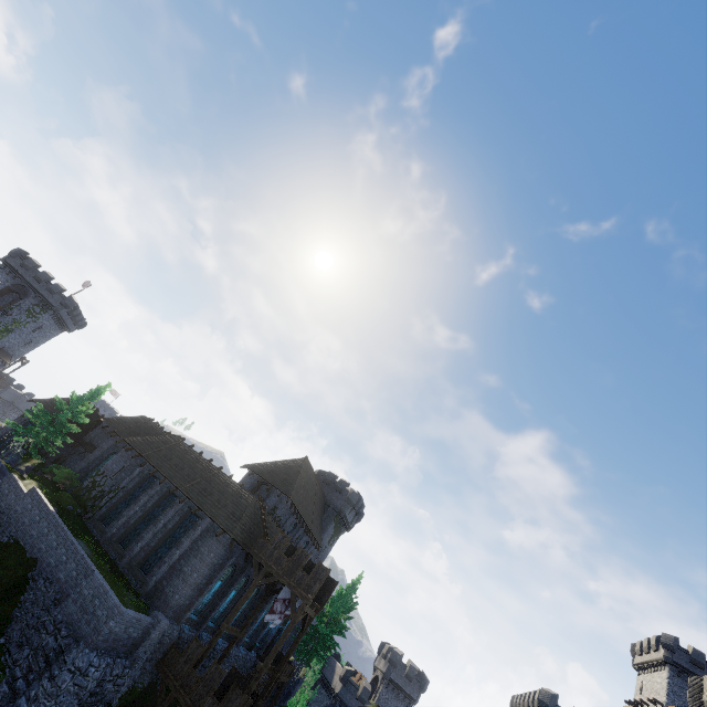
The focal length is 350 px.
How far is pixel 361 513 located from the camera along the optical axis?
181 ft

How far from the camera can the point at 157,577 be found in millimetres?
24250

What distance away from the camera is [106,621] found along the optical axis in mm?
19031

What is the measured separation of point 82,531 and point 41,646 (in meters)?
9.42

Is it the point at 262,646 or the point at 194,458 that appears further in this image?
the point at 262,646

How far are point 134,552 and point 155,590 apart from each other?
3.32 metres

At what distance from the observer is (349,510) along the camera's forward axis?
51031mm

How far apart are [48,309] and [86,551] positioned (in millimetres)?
48959

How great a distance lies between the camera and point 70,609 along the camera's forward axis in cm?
1970

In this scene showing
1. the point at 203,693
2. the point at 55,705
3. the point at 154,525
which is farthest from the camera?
the point at 154,525

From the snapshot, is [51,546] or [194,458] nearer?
[51,546]

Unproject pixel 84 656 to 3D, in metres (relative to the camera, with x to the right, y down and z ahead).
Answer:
(-13.54, 15.27, 17.80)

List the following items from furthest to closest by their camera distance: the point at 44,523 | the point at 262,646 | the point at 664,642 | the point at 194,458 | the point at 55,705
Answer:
the point at 664,642 → the point at 262,646 → the point at 194,458 → the point at 44,523 → the point at 55,705

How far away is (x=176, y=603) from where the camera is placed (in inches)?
935

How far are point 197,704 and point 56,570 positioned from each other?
38.1 ft

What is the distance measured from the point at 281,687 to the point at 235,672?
16.8 metres

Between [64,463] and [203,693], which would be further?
[64,463]

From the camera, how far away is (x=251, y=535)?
28547 millimetres

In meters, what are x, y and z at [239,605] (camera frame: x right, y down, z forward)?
(-7.88, 17.39, 24.36)

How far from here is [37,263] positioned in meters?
55.8

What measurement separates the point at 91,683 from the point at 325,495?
115 ft

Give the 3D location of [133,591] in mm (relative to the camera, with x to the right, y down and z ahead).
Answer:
(-14661, 15836, 23516)

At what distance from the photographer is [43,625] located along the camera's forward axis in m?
19.2
